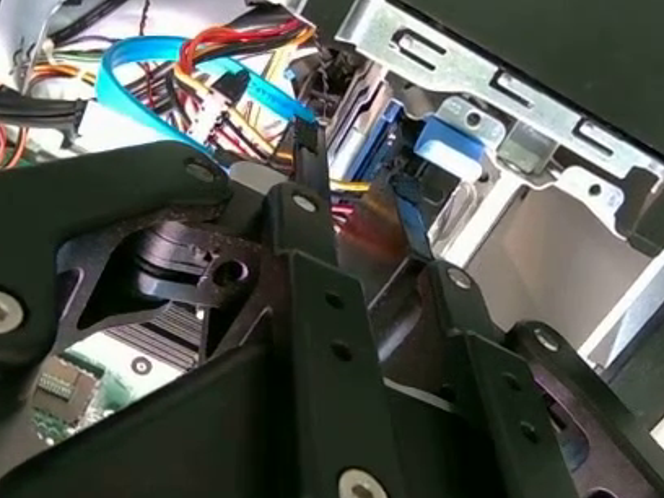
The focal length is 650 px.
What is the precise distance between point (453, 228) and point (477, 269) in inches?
6.37

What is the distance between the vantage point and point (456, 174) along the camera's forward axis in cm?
17.1

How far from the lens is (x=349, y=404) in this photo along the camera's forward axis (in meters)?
0.076

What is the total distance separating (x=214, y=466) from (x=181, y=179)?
0.170 ft

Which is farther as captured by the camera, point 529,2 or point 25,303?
point 529,2

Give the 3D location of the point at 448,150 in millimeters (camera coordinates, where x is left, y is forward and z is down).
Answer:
(-28, 158, -24)

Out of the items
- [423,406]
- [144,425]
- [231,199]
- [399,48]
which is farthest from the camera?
[399,48]

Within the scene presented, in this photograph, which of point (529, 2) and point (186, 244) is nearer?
point (186, 244)

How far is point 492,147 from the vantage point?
16.3 centimetres

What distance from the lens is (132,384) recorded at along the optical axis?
374mm

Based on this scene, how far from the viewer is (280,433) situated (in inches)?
2.88

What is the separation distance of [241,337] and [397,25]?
79mm

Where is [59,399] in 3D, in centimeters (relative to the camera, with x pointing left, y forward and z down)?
(16.2, 37.8, 8.9)

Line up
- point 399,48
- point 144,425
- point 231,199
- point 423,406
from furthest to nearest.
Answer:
point 399,48, point 231,199, point 423,406, point 144,425

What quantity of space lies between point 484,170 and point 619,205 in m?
0.035

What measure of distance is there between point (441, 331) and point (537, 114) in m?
0.064

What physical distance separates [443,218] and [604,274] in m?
0.057

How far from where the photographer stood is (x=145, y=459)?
0.065 meters

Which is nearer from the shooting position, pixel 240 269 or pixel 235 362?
pixel 235 362

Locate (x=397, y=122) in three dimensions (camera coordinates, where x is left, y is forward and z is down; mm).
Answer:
(-18, 172, -34)

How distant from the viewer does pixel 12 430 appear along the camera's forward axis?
0.067 metres

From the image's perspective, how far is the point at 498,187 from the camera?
0.171 metres

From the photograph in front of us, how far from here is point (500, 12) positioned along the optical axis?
0.135 metres
